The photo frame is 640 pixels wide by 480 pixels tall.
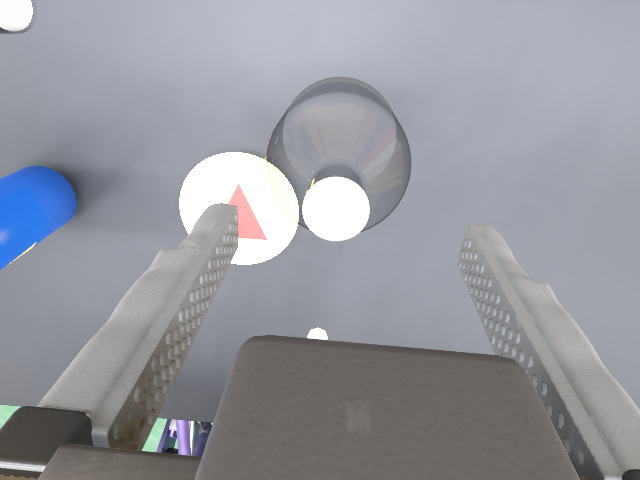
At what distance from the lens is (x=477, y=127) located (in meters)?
0.36

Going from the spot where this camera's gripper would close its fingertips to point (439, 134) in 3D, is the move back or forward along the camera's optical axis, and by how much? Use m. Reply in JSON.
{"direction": "forward", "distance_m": 0.200}

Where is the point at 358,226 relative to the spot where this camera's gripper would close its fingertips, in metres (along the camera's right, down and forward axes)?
(0.008, -0.005, 0.053)

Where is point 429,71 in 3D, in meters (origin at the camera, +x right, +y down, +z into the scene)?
(0.083, -0.127, 0.349)

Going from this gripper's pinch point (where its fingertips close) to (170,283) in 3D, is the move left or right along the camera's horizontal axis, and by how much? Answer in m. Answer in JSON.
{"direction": "left", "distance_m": 0.048}

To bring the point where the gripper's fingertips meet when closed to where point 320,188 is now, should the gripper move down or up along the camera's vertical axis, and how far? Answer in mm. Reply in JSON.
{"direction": "up", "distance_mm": 22}

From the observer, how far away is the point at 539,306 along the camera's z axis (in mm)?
117

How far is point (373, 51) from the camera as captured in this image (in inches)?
13.60

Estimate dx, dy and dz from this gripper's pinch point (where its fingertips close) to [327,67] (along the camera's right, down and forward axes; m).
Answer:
(-0.005, -0.129, 0.183)

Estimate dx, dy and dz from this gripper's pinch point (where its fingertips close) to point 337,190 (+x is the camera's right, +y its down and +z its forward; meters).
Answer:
(-0.003, -0.021, 0.046)

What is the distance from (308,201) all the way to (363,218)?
27mm

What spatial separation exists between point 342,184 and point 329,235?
2.6 cm

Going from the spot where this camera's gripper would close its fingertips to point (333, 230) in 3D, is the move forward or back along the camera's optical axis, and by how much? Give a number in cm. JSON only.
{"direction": "forward", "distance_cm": 5.4}

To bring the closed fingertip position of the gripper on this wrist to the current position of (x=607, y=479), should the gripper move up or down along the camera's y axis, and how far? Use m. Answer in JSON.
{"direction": "down", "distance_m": 0.040}

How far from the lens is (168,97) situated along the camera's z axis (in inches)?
14.43

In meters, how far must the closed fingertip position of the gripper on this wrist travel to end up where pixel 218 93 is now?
0.24

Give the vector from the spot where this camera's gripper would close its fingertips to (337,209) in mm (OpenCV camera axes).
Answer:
(-2, -13, 49)

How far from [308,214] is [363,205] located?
2.6 centimetres

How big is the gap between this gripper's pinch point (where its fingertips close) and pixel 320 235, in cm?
5.6

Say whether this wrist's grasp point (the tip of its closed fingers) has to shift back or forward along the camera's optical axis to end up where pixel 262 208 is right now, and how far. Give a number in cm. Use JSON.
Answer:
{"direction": "forward", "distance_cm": 23.0}
